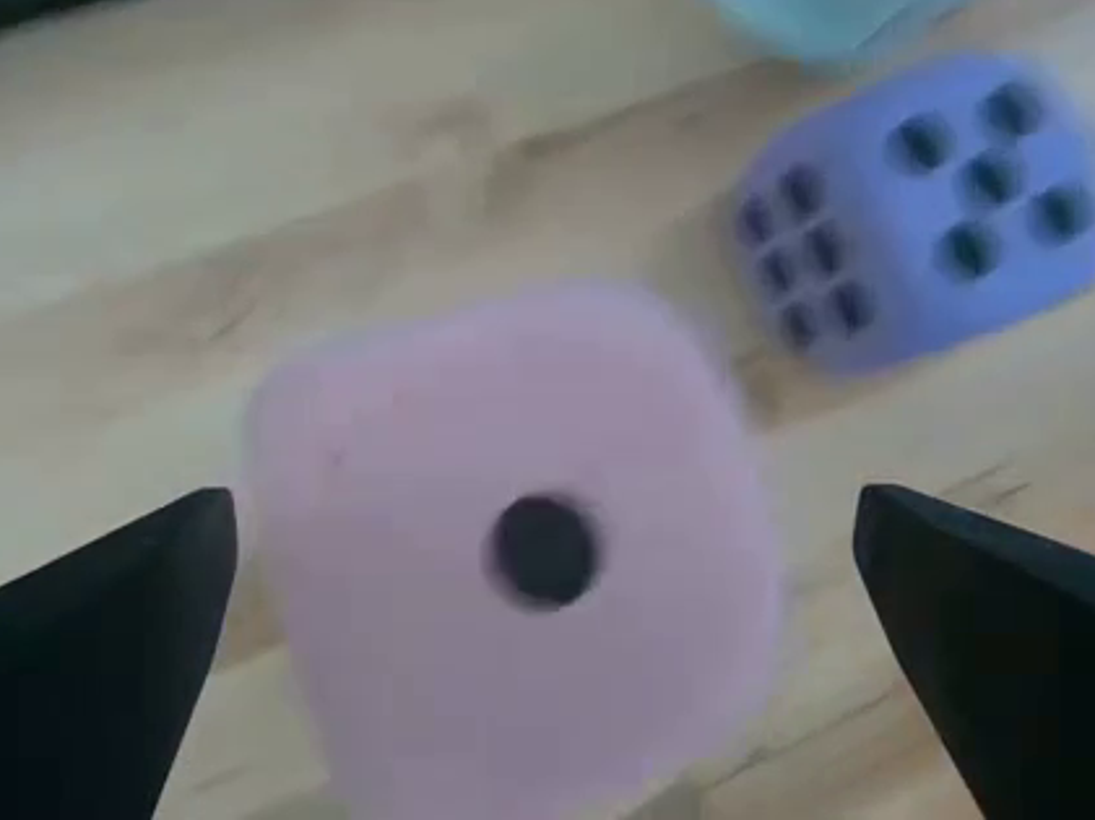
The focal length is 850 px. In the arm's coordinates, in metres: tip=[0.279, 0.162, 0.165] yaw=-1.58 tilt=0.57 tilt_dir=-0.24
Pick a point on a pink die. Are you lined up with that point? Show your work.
Pink die: at (518, 547)
Spot straight below the gripper: (535, 510)
Error right in the image: about -0.002 m
Error up in the image: about -0.006 m
Image right, in the arm's axes = (cos(yaw), sin(yaw)) = (cos(-1.58), sin(-1.58)) = (-0.009, -1.000)
Image up, in the arm's axes = (-sin(yaw), cos(yaw)) = (1.000, -0.009)
Move = error right * image right + error up * image up = -0.002 * (-0.009, -1.000) + (-0.006) * (1.000, -0.009) = (-0.006, 0.002) m
Target = tip + move = (0.279, 0.162) + (-0.006, 0.002) = (0.273, 0.164) m
Length of the move = sqrt((-0.006)^2 + 0.002^2) = 0.006 m
Lined up (within 0.02 m)? 0.006 < 0.02, so yes
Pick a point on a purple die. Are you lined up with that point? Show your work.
Purple die: at (924, 212)
Spot straight below the gripper: (535, 510)
Error right in the image: about 0.128 m
Error up in the image: about 0.084 m
Image right, in the arm's axes = (cos(yaw), sin(yaw)) = (cos(-1.58), sin(-1.58)) = (-0.009, -1.000)
Image up, in the arm's axes = (-sin(yaw), cos(yaw)) = (1.000, -0.009)
Move = error right * image right + error up * image up = 0.128 * (-0.009, -1.000) + 0.084 * (1.000, -0.009) = (0.083, -0.129) m
Target = tip + move = (0.279, 0.162) + (0.083, -0.129) = (0.362, 0.033) m
Length of the move = sqrt(0.083^2 + (-0.129)^2) = 0.153 m
Lined up (within 0.02 m)? 0.153 >= 0.02, so no
